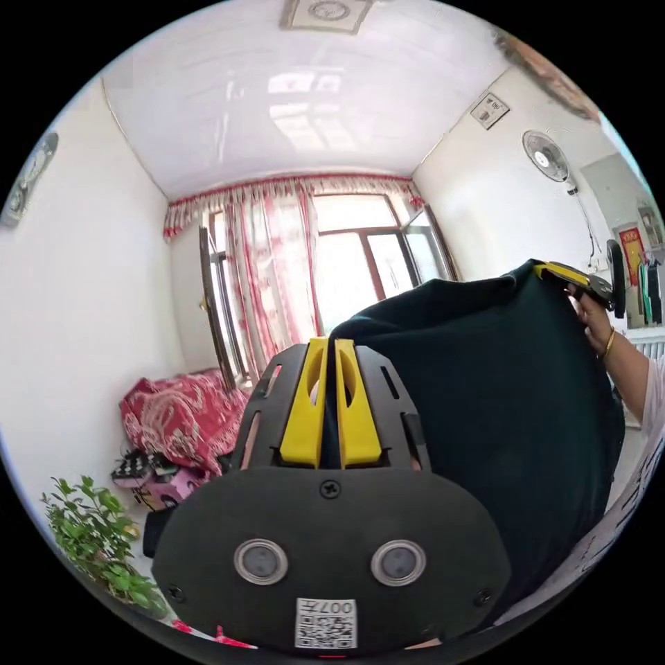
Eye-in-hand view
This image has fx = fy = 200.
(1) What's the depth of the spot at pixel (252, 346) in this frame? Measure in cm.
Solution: Approx. 223.8cm
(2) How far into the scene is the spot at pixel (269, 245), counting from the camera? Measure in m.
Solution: Approx. 2.258m
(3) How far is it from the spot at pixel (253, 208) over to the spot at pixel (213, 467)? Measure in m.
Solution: Approx. 2.816m
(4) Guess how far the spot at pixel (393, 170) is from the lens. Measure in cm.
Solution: Approx. 254.3cm
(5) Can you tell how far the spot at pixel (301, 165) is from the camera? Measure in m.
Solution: Approx. 2.120m
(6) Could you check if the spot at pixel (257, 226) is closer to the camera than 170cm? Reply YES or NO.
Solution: NO
